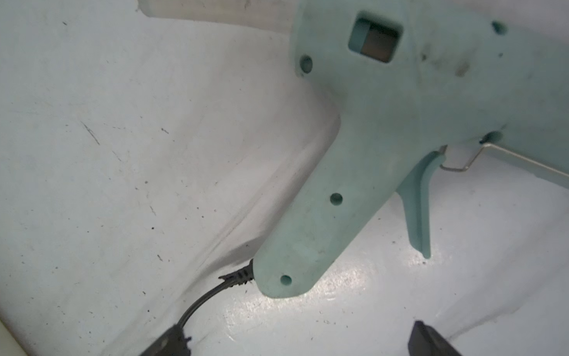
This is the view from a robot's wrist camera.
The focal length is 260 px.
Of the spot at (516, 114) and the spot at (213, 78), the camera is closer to the spot at (516, 114).
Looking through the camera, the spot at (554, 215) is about 121 mm away.
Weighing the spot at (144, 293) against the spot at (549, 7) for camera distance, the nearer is the spot at (549, 7).
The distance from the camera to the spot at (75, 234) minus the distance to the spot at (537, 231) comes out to 69 mm.
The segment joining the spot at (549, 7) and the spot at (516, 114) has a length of 63 mm.
